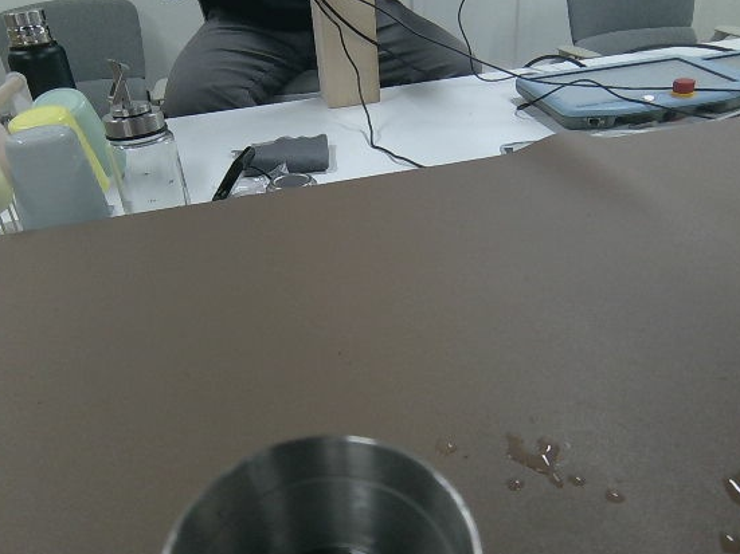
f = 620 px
sensor-to-point at [665, 395] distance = 28.0 cm
d(the point at [50, 482], the point at [599, 254]) = 32.4 cm
the point at [415, 271] camera distance = 38.8 cm
sensor-to-point at [50, 482] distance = 25.7 cm
Euclidean the point at [214, 114]–the point at [626, 389] = 98.3 cm
the point at [626, 389] vs the point at [18, 254] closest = the point at [626, 389]
the point at [599, 254] camera range = 39.2 cm
camera range to the point at [214, 114] = 111.7 cm
